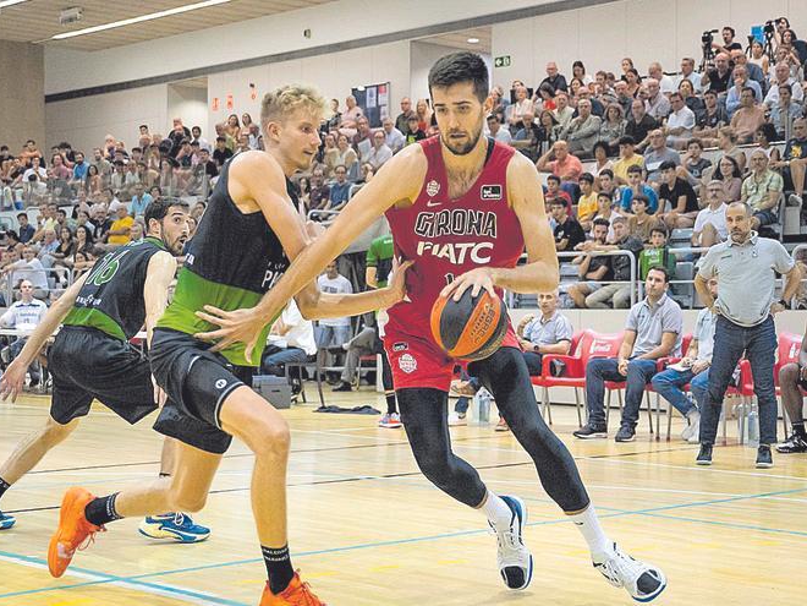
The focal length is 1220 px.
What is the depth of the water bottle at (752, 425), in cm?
1043.0
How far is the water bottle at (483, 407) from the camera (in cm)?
1219.5
